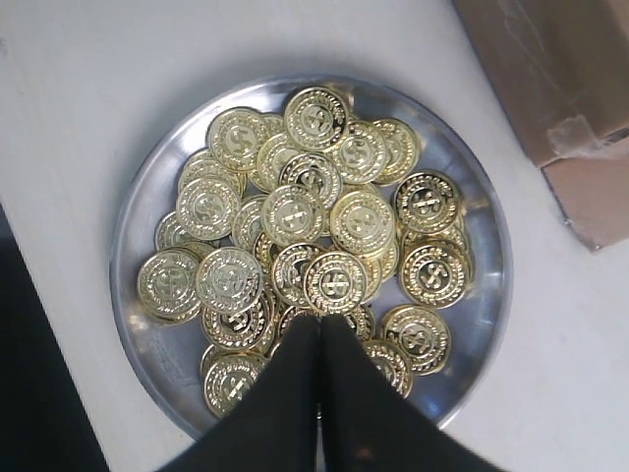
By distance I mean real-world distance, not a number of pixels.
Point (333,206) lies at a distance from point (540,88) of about 110 mm.
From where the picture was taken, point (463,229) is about 252 mm away.
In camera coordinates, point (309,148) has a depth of 256 mm.
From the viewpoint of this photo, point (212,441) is 67 mm away.
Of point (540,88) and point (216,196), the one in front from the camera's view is point (540,88).
